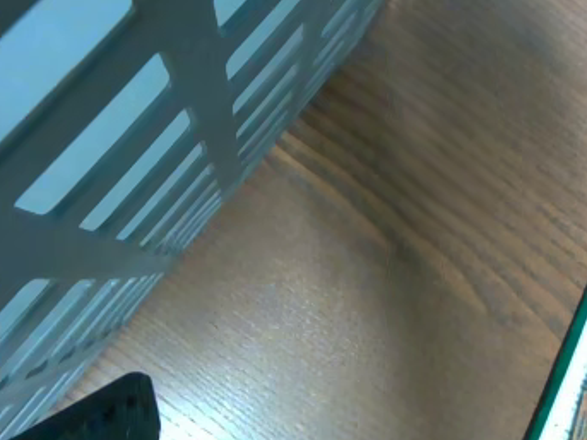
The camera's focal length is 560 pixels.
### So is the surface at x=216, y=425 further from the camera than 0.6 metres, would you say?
No

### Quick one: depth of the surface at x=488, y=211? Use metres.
0.290 metres

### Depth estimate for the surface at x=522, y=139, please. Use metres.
0.296 metres

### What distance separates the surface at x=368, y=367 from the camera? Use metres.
0.277 metres

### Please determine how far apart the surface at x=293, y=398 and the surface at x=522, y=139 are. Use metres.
0.185 metres

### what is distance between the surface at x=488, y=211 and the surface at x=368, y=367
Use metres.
0.104 metres

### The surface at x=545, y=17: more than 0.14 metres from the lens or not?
Yes

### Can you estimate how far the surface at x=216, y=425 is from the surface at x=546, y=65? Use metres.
0.263 metres

